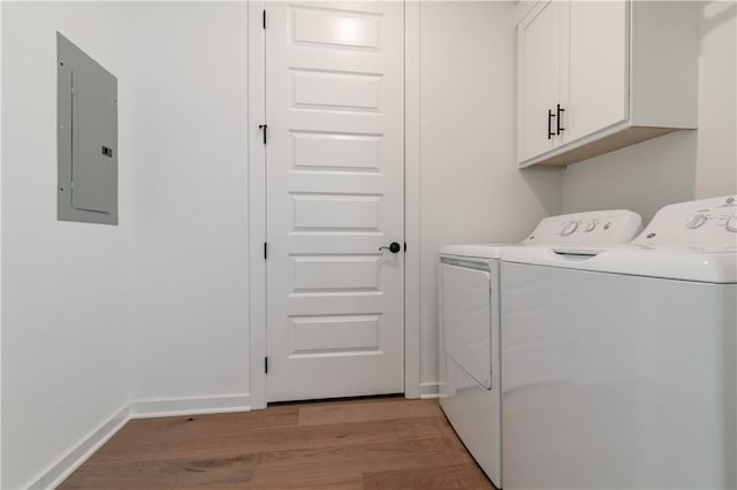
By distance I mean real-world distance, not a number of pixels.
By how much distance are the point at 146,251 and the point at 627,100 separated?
2.34 meters

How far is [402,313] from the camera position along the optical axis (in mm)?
1938

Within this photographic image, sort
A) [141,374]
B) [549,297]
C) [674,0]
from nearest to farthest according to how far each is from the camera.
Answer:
1. [549,297]
2. [674,0]
3. [141,374]

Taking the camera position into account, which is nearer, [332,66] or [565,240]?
[565,240]

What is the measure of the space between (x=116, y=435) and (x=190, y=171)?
1374 mm

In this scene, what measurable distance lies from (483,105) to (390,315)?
56.1 inches

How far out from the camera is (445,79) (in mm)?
1956

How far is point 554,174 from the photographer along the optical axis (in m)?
2.05

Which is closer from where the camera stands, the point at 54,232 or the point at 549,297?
the point at 549,297

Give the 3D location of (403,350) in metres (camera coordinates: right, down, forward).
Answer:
(0.21, 0.64, 1.93)

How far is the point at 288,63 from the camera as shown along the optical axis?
71.5 inches

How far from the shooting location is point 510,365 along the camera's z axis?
3.68ft

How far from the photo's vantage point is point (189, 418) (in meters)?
1.71

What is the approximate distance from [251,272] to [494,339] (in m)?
1.30

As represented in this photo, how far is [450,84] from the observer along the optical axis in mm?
1963

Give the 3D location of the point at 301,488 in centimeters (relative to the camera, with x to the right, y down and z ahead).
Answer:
(-26, 93, 122)

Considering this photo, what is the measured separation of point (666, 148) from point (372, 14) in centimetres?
166

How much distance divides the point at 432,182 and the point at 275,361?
141 cm

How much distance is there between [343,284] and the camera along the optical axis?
189 centimetres

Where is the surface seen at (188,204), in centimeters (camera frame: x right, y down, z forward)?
(-99, -22, 176)

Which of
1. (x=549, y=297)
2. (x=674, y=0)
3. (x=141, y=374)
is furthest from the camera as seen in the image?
(x=141, y=374)

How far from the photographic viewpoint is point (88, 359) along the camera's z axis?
143cm

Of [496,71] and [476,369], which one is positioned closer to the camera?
[476,369]
